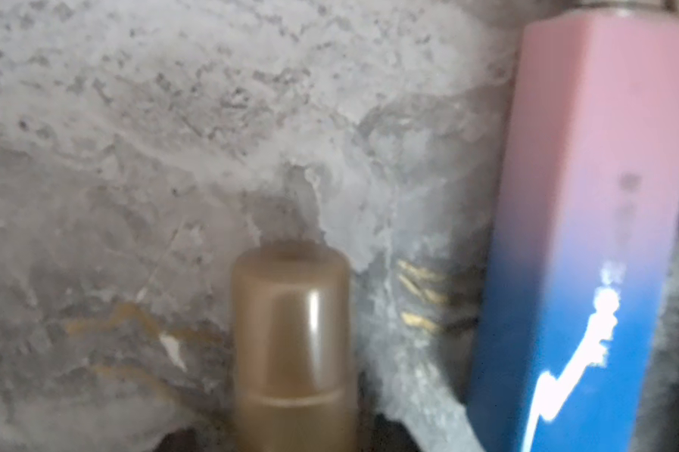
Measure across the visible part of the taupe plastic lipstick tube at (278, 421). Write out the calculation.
Real size ~ 2.0 cm
Edge pixels: (233, 423), (359, 420)
Size in pixels = sqrt((359 - 233)**2 + (423 - 420)**2) = 126 px
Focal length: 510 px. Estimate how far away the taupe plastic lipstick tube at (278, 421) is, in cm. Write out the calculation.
Distance from the camera = focal length * real size / size in pixels = 510 * 2.0 / 126 = 8.1 cm
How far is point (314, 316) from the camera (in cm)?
7.6
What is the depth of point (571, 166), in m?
0.07
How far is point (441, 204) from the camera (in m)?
0.09
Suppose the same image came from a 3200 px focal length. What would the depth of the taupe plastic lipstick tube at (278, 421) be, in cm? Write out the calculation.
Distance from the camera = focal length * real size / size in pixels = 3200 * 2.0 / 126 = 50.8 cm
